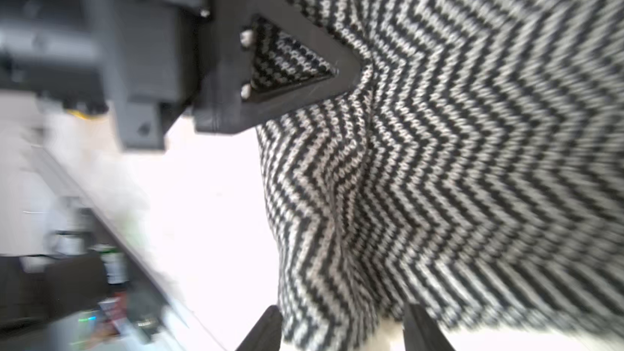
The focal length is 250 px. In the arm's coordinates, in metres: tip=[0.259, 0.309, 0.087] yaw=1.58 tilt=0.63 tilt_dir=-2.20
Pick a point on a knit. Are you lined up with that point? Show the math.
Knit: pixel (480, 151)
Spot straight below the gripper: (404, 243)
Error right in the image ≈ 0.038 m
Error up in the image ≈ 0.054 m
Image right, in the arm's axes = (cos(yaw), sin(yaw)) = (cos(1.58), sin(1.58)) = (-0.009, 1.000)
Image up, in the arm's axes = (-sin(yaw), cos(yaw)) = (-1.000, -0.009)
Move = error right · image right + error up · image up = 0.038 · (-0.009, 1.000) + 0.054 · (-1.000, -0.009) = (-0.054, 0.038) m
New position = tip + move = (0.259, 0.309) + (-0.054, 0.038) = (0.205, 0.347) m
Distance to move = √((-0.054)² + 0.038²) = 0.066 m
Lined up (within 0.02 m)? 0.066 ≥ 0.02, so no
